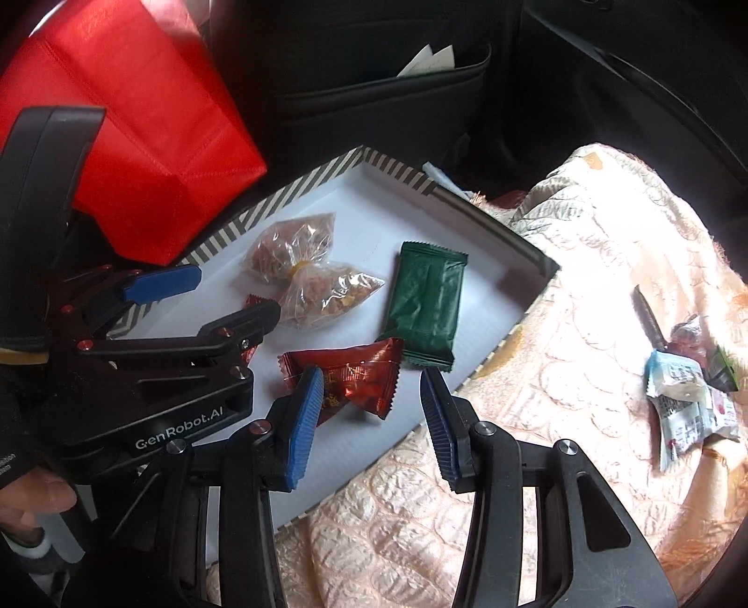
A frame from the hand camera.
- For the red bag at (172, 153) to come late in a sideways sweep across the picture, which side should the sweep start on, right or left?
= right
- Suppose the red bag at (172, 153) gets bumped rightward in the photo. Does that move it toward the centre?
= yes
